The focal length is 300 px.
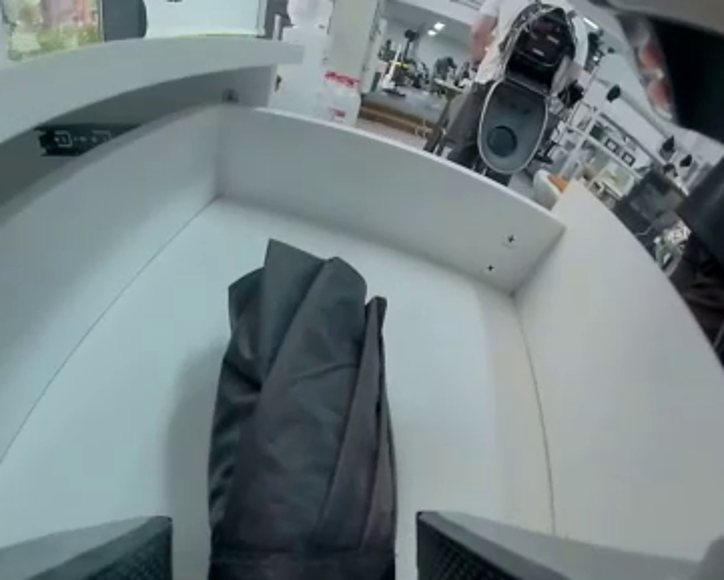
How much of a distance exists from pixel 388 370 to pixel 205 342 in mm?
101

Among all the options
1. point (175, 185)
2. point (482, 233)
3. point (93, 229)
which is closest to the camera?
point (93, 229)

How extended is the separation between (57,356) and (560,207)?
35.9 centimetres

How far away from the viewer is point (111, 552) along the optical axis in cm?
4.8

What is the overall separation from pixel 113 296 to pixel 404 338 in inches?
6.94

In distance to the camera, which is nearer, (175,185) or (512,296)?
(175,185)

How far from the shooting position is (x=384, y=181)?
238mm

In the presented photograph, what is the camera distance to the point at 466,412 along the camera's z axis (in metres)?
0.16

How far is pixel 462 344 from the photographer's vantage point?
20.4 centimetres

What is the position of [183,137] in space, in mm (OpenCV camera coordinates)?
(-109, -106, 175)

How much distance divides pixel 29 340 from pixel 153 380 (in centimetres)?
6.0

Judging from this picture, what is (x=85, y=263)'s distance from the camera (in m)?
0.11

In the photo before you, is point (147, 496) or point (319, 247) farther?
point (319, 247)

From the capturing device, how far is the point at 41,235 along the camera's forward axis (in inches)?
3.26

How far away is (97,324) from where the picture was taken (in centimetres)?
12.6

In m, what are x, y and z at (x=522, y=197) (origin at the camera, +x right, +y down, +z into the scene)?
(0.124, -0.075, 0.235)

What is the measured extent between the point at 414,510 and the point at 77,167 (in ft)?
0.71

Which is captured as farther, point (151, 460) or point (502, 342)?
point (502, 342)

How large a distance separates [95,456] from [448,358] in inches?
7.84

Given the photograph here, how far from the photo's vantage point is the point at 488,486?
134 millimetres

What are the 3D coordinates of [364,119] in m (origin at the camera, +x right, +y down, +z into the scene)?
(0.077, -2.105, 3.727)

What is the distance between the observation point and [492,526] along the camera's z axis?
0.08 meters

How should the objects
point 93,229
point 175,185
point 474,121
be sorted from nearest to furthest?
point 93,229 < point 175,185 < point 474,121
